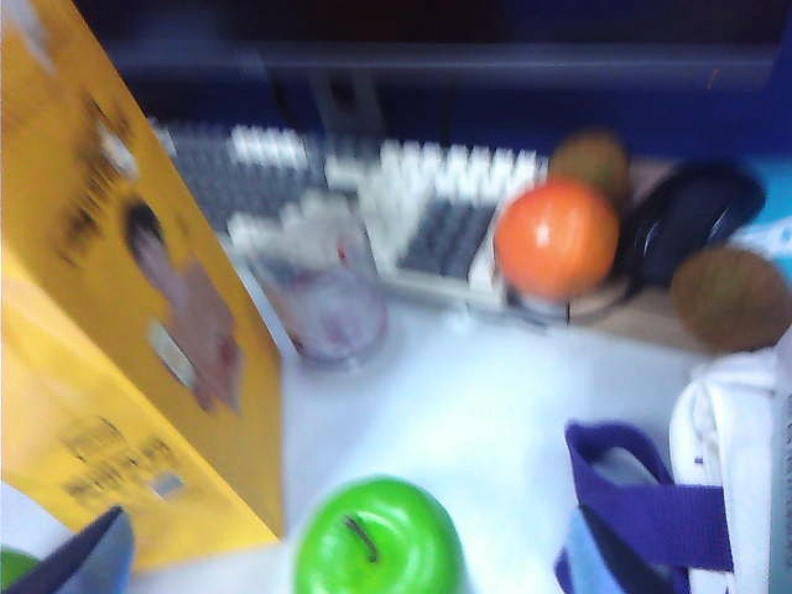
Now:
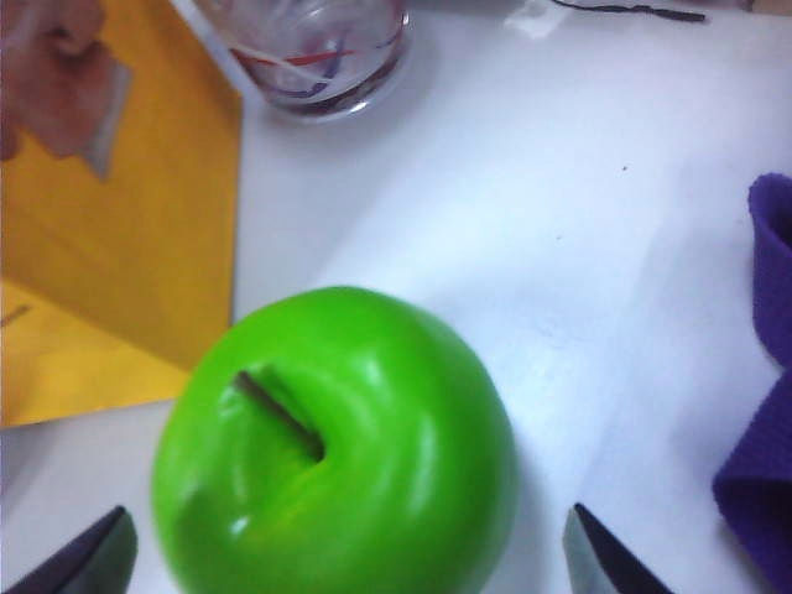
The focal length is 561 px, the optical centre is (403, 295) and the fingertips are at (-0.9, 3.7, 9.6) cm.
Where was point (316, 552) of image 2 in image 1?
out of view
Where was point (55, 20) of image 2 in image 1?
[221, 334]
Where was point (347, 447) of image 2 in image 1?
[392, 552]
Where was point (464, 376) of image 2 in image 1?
[442, 519]
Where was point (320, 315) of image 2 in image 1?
[375, 490]
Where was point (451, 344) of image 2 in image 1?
[435, 504]
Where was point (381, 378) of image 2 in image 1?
[407, 519]
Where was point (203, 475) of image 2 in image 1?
[324, 570]
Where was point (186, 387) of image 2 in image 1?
[303, 530]
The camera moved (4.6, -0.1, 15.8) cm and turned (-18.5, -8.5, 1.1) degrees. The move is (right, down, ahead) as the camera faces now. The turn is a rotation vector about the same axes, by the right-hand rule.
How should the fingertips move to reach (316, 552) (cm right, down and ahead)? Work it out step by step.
Match in image 1: out of view, so can't triangulate
Estimated depth ~ 10.3 cm
Right of the camera = (x - centre x) * depth / focal length = (316 - 403) * 10.3 / 561 = -1.6 cm
Down from the camera = (y - centre y) * depth / focal length = (552 - 295) * 10.3 / 561 = 4.7 cm
Offset = (right, down, depth) - fingertips = (-1.6, 4.7, 10.3) - (-0.9, 3.7, 9.6) = (-0.7, 1.0, 0.7) cm
Would closing now pinch that exact spot? maybe
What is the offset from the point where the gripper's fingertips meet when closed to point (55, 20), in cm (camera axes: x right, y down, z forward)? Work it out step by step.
Match in image 1: (221, 334)
Lens distortion: small
With the camera's turn undone = (221, 334) rotated by (18.5, 8.5, -1.1) degrees = (305, 154)
Shift in x = 305 - 55 = 250 px
Pixels from centre = 305 - 403 = -98 px
Depth = (focal length * move right - pixels from centre * move ahead) / shift = (561 * 4.6 - (-98) * 15.8) / 250 = (2580.6 - (-1548.4)) / 250 = 4129 / 250 = 16.5 cm
Right of the camera = (x - centre x) * depth / focal length = (55 - 403) * 16.5 / 561 = -10.2 cm
Down from the camera = (y - centre y) * depth / focal length = (20 - 295) * 16.5 / 561 = -8.1 cm
Offset = (right, down, depth) - fingertips = (-10.2, -8.1, 16.5) - (-0.9, 3.7, 9.6) = (-9.3, -11.8, 6.9) cm
Would closing now pinch that exact spot? no
